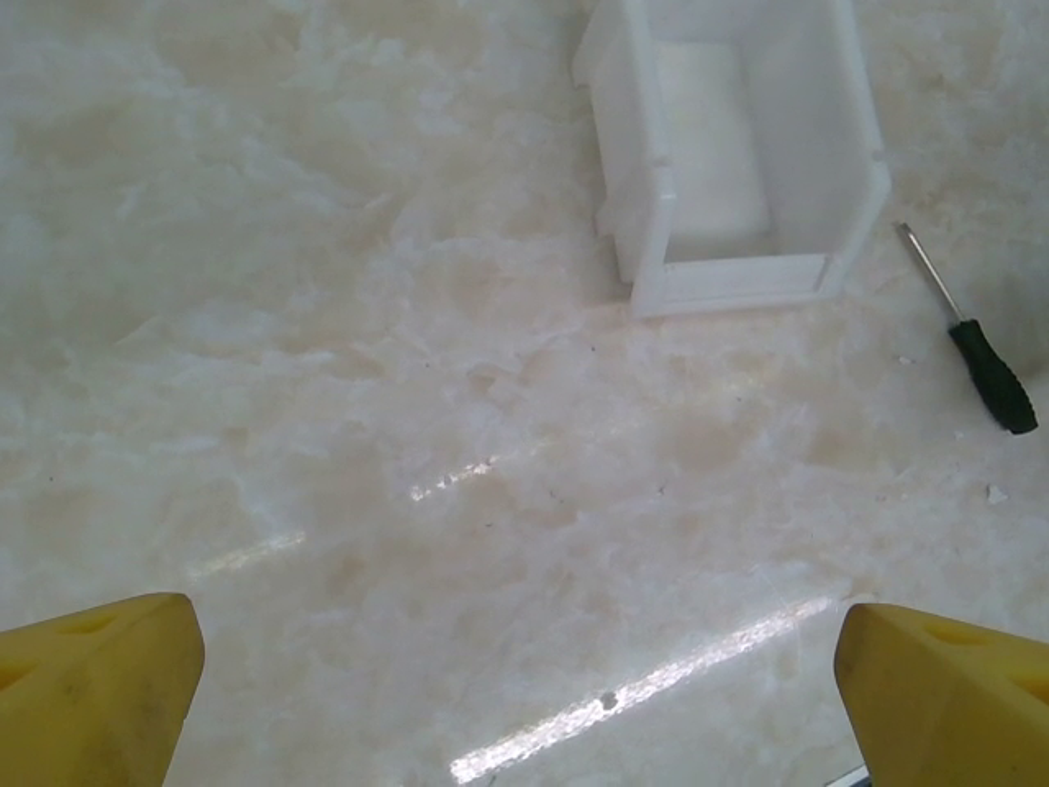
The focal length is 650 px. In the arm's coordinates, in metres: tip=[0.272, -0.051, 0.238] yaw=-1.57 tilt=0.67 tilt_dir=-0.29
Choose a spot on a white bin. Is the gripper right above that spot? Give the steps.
White bin: pixel (746, 282)
Where the gripper would land: (415, 551)
Error right in the image ≈ 0.160 m
Error up in the image ≈ 0.134 m
Image right, in the arm's axes = (cos(yaw), sin(yaw)) = (cos(-1.57), sin(-1.57)) = (0.001, -1.000)
Image up, in the arm's axes = (-sin(yaw), cos(yaw)) = (1.000, 0.001)
Move = error right · image right + error up · image up = 0.160 · (0.001, -1.000) + 0.134 · (1.000, 0.001) = (0.134, -0.160) m
Target = tip + move = (0.272, -0.051) + (0.134, -0.160) = (0.406, -0.211) m
Length of the move = √(0.134² + (-0.160)²) = 0.209 m
Lined up (within 0.02 m)? 0.209 ≥ 0.02, so no
